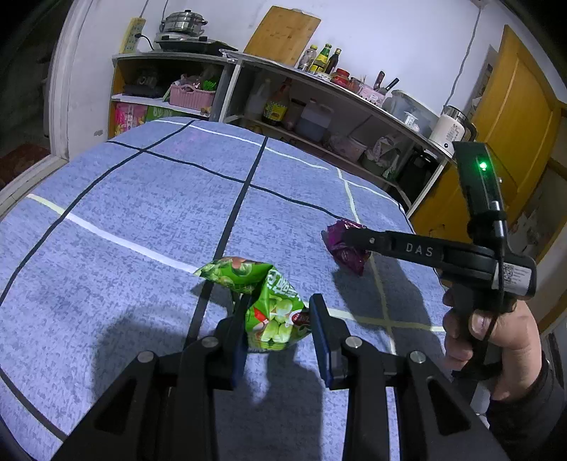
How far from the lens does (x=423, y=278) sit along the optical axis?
0.872 ft

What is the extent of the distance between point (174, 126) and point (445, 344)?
50.1 centimetres

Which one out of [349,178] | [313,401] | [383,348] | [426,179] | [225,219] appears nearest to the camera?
[313,401]

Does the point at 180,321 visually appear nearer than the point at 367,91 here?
Yes

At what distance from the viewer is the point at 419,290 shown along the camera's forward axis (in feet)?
0.787

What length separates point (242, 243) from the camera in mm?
193

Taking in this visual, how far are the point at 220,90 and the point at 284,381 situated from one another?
0.965 m

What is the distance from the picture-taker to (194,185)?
227 millimetres

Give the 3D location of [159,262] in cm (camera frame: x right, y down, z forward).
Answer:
(-9.1, 1.4, 14.6)

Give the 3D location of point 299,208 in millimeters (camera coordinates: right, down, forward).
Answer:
(24, -45, 274)

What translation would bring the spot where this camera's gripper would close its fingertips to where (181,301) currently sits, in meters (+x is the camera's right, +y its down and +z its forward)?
(-0.066, 0.004, 0.002)

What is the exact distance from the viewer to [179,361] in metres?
0.069

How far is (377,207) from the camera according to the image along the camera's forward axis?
370mm

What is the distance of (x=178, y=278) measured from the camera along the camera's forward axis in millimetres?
144

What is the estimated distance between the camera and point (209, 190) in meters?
0.230

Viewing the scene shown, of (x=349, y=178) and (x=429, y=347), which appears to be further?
(x=349, y=178)

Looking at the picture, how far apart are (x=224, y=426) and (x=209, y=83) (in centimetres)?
103.2

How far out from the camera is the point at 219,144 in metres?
0.333

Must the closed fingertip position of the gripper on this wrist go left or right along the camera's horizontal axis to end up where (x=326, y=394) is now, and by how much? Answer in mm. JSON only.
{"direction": "right", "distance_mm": 32}

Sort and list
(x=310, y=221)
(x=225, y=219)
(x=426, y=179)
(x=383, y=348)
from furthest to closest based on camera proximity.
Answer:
(x=426, y=179), (x=310, y=221), (x=225, y=219), (x=383, y=348)

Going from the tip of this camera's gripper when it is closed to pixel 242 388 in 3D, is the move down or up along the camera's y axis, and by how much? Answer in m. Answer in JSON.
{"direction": "down", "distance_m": 0.051}

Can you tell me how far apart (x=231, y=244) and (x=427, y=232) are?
1.322 meters

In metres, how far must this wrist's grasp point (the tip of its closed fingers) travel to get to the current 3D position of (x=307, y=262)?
0.082

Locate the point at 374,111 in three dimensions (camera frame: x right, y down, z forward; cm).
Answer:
(39.5, -55.8, 73.7)

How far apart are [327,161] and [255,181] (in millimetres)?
975

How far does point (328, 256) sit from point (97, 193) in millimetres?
252

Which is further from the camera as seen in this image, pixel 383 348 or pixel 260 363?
pixel 383 348
